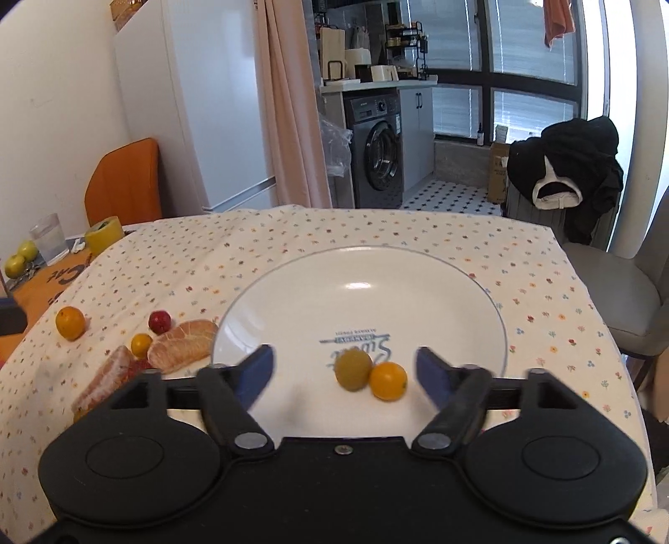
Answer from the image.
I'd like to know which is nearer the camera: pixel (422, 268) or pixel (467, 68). pixel (422, 268)
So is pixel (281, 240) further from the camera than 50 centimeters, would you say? no
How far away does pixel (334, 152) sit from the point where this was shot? 141 centimeters
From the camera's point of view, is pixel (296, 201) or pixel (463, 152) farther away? pixel (463, 152)
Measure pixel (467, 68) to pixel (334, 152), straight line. 168 centimeters
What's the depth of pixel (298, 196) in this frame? 126 centimeters
